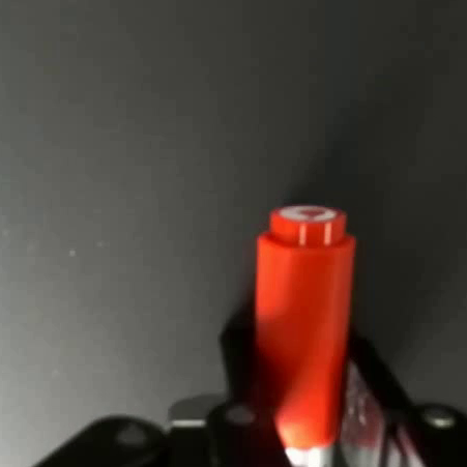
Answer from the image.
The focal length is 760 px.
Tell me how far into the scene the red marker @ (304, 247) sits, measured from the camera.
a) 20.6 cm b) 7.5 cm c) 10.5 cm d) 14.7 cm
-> d
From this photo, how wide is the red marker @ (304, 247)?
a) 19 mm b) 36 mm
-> a
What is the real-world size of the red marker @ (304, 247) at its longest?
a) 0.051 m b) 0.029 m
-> a
